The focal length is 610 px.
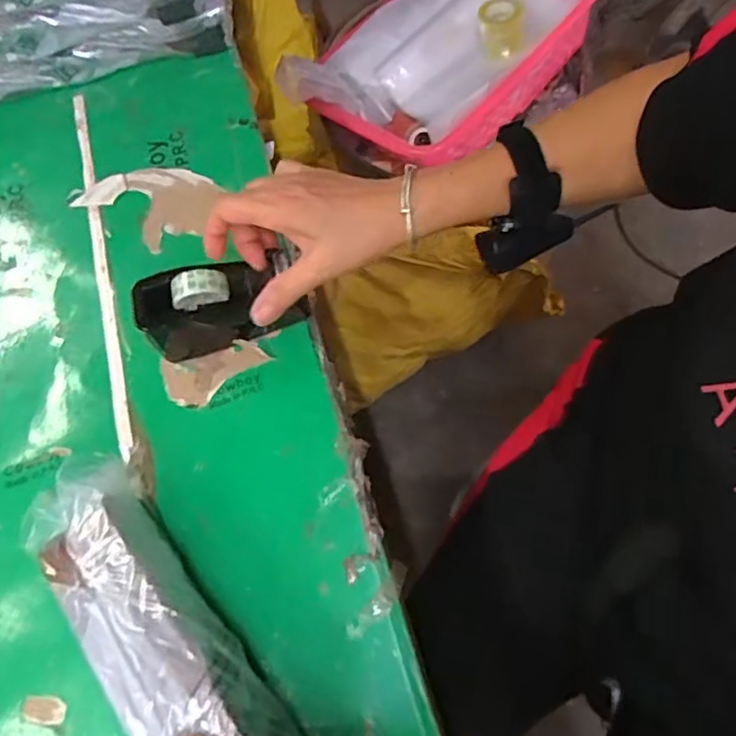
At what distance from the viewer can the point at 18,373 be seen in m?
0.514

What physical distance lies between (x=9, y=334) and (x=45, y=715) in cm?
27.2

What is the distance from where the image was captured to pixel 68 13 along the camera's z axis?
1.679ft

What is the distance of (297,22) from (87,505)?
836mm

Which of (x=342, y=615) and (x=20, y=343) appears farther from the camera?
(x=20, y=343)

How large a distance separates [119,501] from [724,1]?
42.52 inches

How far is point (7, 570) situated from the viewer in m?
0.470

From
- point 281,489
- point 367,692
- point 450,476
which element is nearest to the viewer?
point 367,692

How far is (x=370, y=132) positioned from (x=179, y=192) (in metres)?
0.228

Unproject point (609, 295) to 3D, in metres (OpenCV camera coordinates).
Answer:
(0.432, -0.132, 1.033)

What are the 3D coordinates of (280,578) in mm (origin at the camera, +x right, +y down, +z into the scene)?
(-54, 135, 443)

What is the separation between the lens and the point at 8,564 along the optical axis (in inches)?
18.53

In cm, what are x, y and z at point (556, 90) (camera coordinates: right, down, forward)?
(25.0, -36.9, 73.3)

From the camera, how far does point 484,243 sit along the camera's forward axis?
1.427ft

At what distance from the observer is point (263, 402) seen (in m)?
0.480

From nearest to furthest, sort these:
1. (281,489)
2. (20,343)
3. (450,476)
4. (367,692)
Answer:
1. (367,692)
2. (281,489)
3. (20,343)
4. (450,476)

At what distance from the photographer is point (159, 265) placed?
522mm

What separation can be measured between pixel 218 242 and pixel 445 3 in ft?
1.586

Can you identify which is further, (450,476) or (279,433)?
(450,476)

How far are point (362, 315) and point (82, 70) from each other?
1.519 ft

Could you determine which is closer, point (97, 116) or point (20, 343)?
point (20, 343)

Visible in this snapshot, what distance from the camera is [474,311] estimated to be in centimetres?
90.6

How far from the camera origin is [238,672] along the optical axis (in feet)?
1.292
